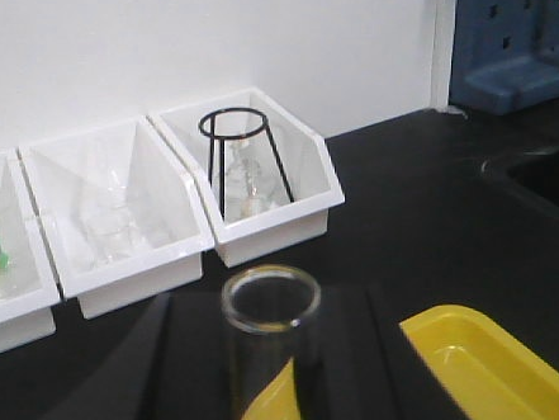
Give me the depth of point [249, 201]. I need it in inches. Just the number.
29.8

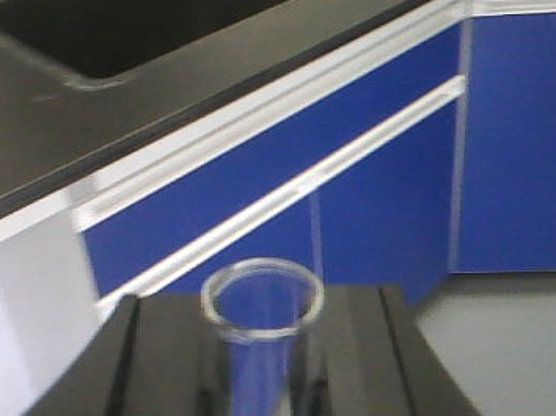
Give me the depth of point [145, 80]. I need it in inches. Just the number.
38.0

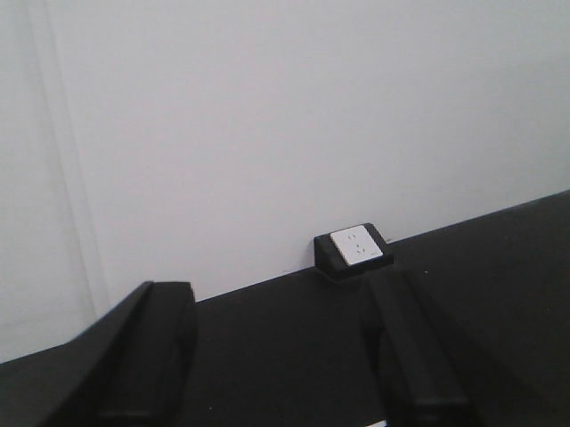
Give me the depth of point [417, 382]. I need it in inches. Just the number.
3.1

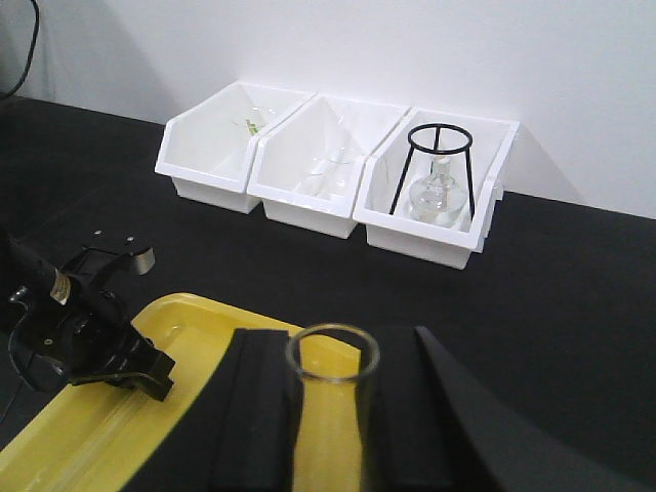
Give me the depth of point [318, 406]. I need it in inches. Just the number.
3.9

